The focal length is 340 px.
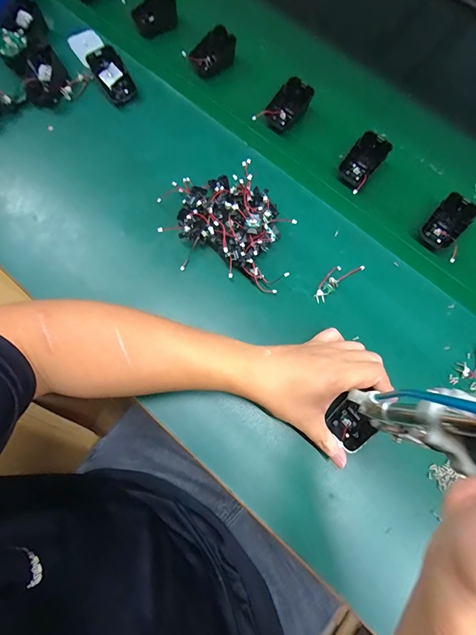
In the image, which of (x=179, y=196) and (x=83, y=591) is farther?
(x=179, y=196)

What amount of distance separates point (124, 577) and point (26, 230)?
0.408m

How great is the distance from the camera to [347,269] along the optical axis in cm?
43.2

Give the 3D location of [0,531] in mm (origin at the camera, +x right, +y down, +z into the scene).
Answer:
(-177, 160, 252)

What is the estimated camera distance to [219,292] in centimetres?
42.0

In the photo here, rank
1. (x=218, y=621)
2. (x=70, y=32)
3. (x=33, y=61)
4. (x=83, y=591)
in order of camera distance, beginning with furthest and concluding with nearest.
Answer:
(x=70, y=32) > (x=33, y=61) > (x=218, y=621) > (x=83, y=591)

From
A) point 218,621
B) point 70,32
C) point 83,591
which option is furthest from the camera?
point 70,32

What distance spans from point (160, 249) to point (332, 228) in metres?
0.229

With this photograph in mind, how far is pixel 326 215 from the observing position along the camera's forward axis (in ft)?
1.488

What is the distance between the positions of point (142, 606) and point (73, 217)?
42.4cm

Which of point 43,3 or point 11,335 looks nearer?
point 11,335

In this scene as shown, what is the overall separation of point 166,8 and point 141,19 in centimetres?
4.6

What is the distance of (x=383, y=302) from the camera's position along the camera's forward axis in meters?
0.423

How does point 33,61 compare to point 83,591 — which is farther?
point 33,61

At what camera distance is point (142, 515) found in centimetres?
38.9

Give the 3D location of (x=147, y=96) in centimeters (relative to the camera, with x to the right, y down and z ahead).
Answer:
(-13.0, -31.7, 48.5)

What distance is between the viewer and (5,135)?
0.460m

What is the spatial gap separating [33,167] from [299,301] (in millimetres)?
395

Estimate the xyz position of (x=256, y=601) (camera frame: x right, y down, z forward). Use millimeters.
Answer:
(23, 365, 435)

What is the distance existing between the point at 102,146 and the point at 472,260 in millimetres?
560

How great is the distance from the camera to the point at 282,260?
0.438 m

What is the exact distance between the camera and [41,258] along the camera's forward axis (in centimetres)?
43.1

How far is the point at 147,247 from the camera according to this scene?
0.440m
